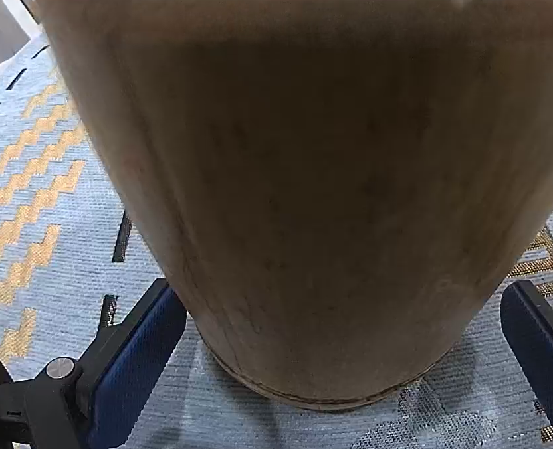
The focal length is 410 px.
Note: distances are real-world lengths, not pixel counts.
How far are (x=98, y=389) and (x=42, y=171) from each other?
0.15 meters

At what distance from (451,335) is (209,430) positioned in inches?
3.11

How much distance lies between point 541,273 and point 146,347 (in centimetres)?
13.4

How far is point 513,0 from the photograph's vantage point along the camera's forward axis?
0.87 inches

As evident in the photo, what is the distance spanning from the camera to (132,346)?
8.9 centimetres

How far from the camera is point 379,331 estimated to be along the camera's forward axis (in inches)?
2.63

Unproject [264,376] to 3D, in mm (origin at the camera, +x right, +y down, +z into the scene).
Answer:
(-4, 39, 100)

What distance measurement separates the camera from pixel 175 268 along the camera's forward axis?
67 mm

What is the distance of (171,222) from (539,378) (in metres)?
0.09

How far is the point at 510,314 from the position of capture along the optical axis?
9.9 centimetres

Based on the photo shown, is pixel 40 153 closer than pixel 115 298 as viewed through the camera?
No

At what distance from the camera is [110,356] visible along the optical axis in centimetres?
8.2

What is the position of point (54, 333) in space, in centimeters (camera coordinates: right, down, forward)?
(-8.6, 4.4, 13.8)

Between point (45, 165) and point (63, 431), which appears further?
point (45, 165)

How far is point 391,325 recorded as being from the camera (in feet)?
0.21

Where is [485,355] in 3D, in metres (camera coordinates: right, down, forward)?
(0.067, 0.046, 0.118)

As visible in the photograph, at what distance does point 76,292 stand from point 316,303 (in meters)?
0.13

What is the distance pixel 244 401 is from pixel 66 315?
76 mm

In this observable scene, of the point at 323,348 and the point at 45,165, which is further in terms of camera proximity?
the point at 45,165

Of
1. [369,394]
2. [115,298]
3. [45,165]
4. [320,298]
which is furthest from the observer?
[45,165]

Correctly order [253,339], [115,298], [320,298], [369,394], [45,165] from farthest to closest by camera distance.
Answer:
[45,165]
[115,298]
[369,394]
[253,339]
[320,298]

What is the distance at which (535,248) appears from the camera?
135 mm

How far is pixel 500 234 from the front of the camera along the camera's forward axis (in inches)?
1.93
